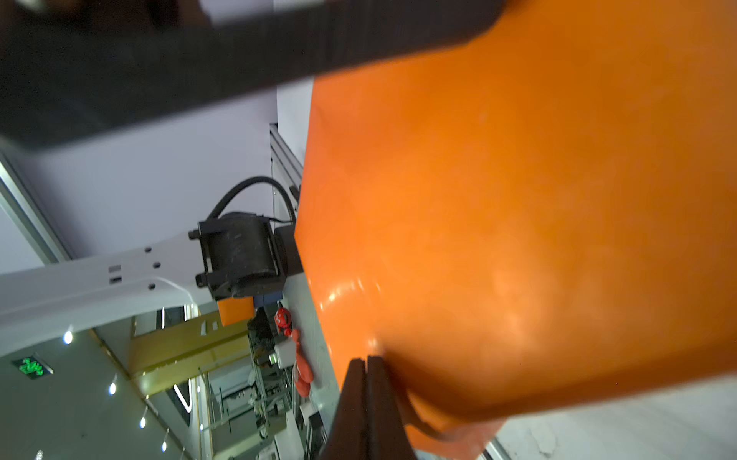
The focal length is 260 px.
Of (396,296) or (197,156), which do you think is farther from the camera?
(197,156)

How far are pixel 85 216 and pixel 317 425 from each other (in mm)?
633

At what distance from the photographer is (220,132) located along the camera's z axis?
504mm

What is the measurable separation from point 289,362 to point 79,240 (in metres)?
0.494

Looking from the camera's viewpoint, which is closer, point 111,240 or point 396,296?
point 396,296

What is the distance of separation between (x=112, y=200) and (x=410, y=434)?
2.135 ft

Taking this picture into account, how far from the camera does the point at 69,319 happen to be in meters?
0.215

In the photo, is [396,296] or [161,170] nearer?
[396,296]

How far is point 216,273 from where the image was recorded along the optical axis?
25.4cm

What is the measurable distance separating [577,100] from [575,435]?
6.11 inches

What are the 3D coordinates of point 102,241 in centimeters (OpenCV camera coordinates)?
(-54.3, 3.3, 53.6)

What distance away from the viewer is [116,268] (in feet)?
0.756

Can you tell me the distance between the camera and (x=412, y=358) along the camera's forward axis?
0.270 ft

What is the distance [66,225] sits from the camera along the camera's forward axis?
486 mm

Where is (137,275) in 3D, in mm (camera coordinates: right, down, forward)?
(-204, 43, 233)

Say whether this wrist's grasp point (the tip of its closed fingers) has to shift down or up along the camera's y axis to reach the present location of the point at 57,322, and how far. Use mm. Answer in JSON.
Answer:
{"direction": "down", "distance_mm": 24}

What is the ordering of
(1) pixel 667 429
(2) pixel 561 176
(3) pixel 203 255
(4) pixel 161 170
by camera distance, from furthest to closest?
1. (4) pixel 161 170
2. (3) pixel 203 255
3. (1) pixel 667 429
4. (2) pixel 561 176

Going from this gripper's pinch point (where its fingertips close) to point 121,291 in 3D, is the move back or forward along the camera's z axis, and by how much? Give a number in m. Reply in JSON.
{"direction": "forward", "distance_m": 0.129}

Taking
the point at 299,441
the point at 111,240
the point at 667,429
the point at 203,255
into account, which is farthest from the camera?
the point at 299,441

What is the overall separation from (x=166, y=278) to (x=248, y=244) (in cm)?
7.6

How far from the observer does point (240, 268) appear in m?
0.263

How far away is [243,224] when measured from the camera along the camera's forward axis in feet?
0.927

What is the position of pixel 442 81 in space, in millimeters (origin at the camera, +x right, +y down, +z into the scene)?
(17, -29, 56)

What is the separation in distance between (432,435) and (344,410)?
32 millimetres

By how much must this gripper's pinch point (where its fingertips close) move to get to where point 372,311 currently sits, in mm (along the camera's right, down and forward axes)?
(3, -20, 3)

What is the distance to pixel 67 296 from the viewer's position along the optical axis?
210 millimetres

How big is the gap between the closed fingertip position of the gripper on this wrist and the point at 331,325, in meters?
0.042
